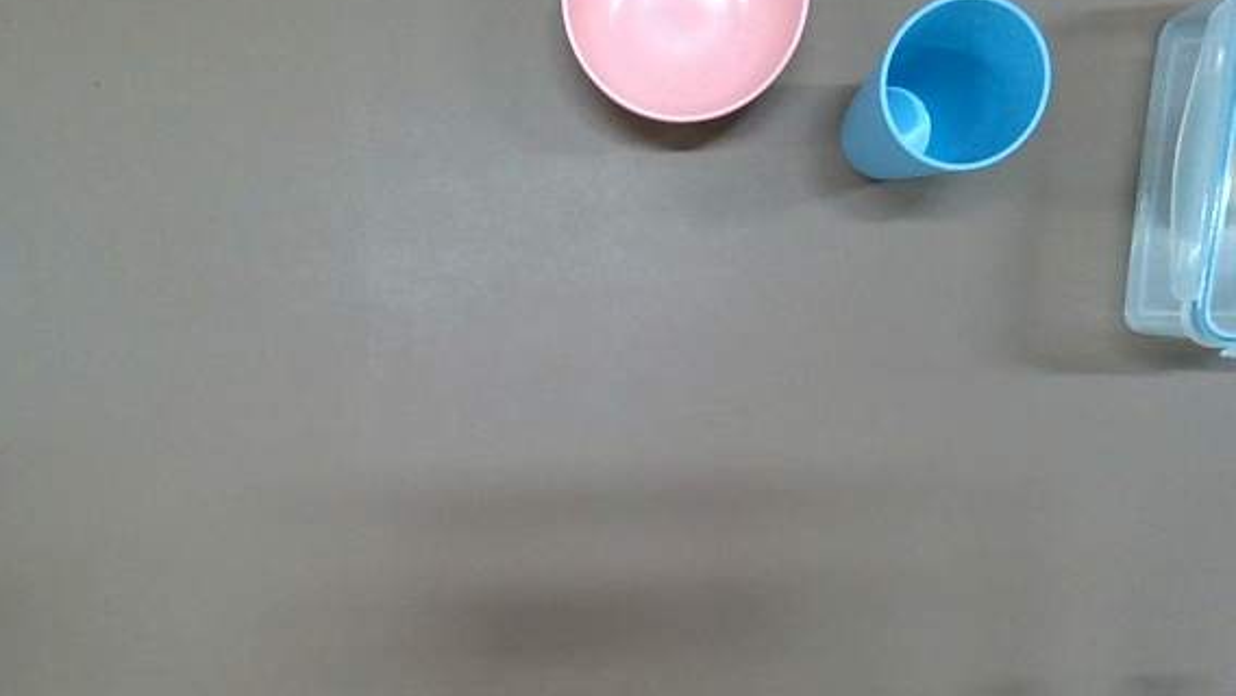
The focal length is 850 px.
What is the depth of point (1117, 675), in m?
0.56
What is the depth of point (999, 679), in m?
0.56
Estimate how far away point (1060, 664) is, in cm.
55.6
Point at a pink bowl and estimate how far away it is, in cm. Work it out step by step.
Position in the image: (682, 20)
Edges: (566, 27), (801, 27)
Size in the image = 801 - 566 = 235 px
Physical size: about 13.1 cm
Depth = focal length * physical size / size in the image = 850 * 13.1 / 235 = 47.4 cm
